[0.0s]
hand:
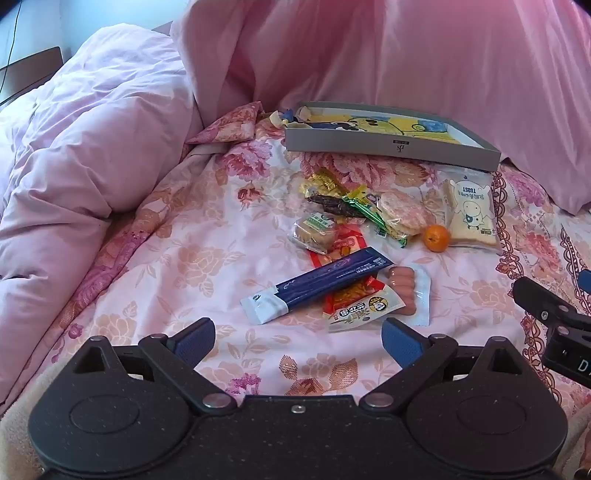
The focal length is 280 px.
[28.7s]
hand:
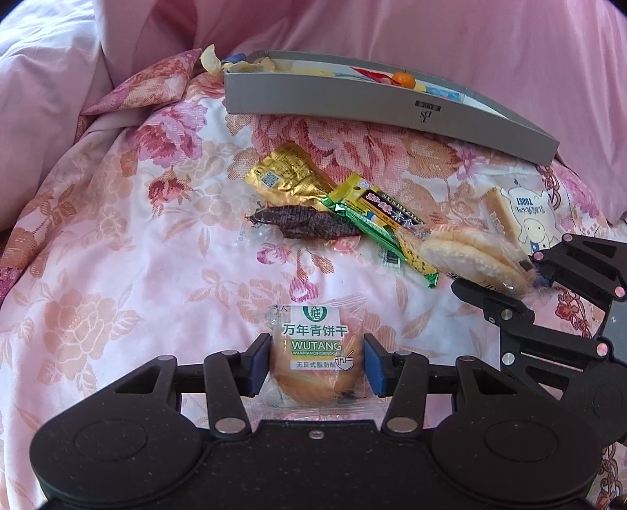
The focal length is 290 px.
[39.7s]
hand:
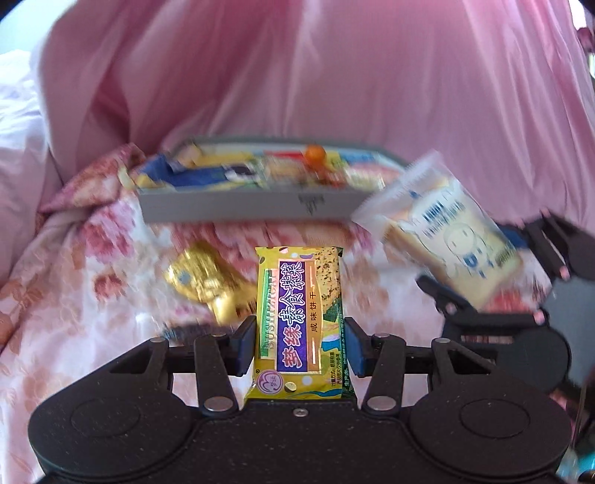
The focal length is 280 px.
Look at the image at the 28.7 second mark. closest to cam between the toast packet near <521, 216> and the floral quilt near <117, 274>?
the floral quilt

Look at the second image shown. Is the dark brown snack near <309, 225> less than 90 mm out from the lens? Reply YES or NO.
NO

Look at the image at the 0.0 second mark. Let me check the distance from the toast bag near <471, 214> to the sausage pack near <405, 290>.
177 mm

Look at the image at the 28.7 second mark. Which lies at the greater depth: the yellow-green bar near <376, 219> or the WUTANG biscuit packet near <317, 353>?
the yellow-green bar

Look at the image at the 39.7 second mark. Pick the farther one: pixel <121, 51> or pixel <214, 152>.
pixel <214, 152>

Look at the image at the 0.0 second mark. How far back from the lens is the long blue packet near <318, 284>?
280 mm

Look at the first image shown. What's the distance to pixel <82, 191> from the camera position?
262 mm

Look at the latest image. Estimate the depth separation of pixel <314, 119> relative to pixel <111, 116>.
123 mm

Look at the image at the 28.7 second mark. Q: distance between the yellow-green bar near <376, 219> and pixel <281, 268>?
79 mm

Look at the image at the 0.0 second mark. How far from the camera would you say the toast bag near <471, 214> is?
337 mm

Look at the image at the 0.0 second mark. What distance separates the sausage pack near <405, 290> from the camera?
274 mm

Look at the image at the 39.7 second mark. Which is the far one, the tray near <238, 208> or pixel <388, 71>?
pixel <388, 71>

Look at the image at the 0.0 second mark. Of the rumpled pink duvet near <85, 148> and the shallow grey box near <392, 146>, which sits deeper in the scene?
the shallow grey box

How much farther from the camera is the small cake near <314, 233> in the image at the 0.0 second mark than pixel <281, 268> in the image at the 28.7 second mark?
115 mm

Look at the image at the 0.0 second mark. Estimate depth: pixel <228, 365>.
226 mm

